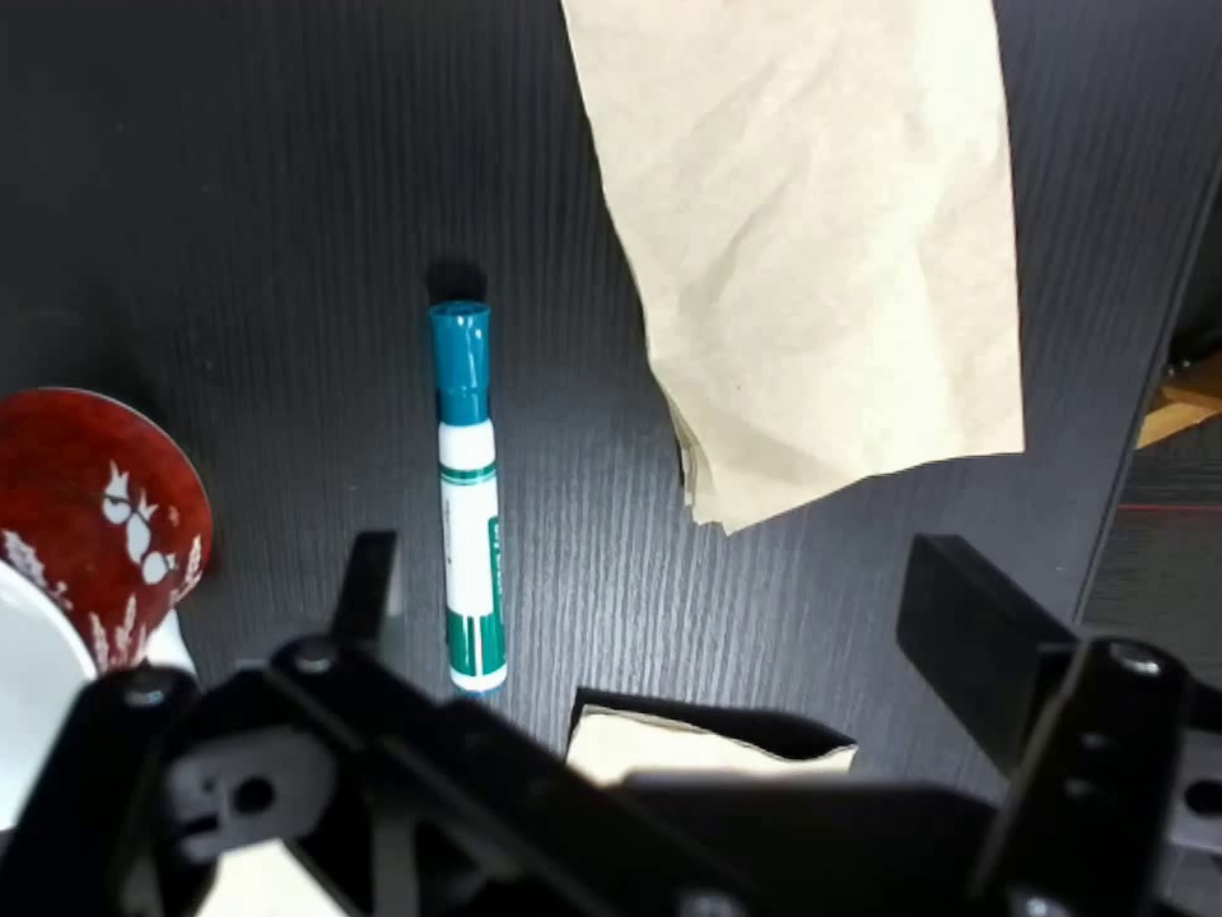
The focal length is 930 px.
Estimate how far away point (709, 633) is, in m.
0.329
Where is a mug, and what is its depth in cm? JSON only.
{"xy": [65, 490], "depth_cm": 24.8}
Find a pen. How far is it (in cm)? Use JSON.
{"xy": [469, 511], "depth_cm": 29.1}
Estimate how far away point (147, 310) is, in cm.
28.8
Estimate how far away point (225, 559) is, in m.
0.323
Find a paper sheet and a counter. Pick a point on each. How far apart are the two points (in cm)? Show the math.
Paper sheet: at (822, 280), depth ≈ 27.6 cm
Counter: at (262, 231), depth ≈ 27.7 cm
Gap in the image plane ≈ 16.6 cm
Depth gap = 27.7 − 27.6 = 0.1 cm
Total distance = √(gap in the image plane² + depth gap²) = √(16.6² + 0.1²) = 16.6 cm
